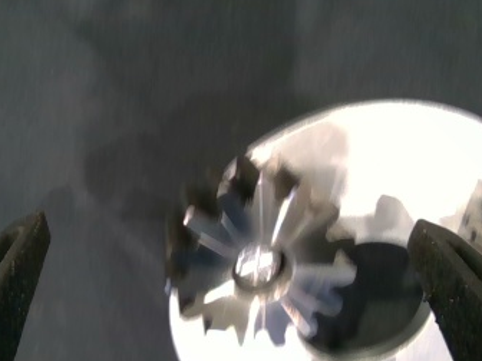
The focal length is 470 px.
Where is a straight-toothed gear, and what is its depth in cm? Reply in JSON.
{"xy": [258, 265], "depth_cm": 12.2}
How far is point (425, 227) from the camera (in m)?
0.12
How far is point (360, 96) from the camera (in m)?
0.14
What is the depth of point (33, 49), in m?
0.13
